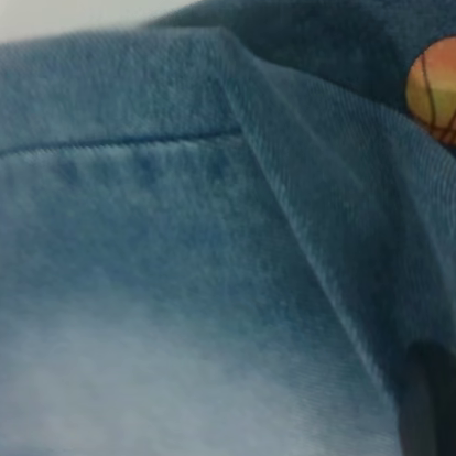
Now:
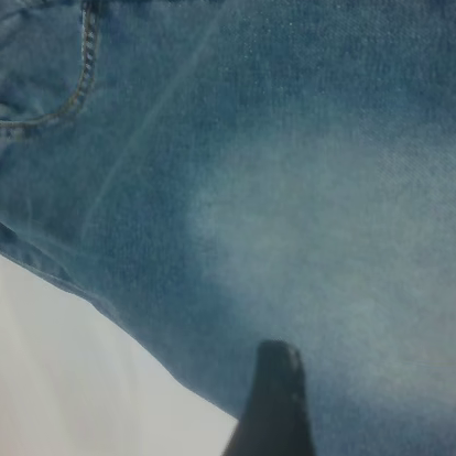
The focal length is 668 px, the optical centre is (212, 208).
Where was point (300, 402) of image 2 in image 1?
on the gripper
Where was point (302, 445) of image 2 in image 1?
on the gripper
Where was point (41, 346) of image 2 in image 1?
out of view
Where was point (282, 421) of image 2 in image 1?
on the gripper
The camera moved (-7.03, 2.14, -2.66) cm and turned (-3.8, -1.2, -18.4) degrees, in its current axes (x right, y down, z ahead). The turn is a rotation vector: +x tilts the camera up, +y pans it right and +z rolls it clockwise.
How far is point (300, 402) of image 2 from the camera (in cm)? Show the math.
Same point in image 1: it moves with the camera, so can't triangulate
Depth: about 10.2 cm
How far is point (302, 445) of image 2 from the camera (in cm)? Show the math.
Same point in image 1: it moves with the camera, so can't triangulate
Depth: about 9.0 cm
